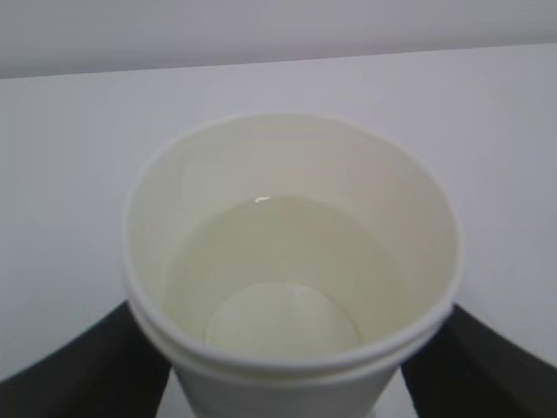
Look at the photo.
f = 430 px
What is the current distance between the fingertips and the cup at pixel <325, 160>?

Measured at the fingertips, my distance to the cup at pixel <325, 160> is 43 mm.

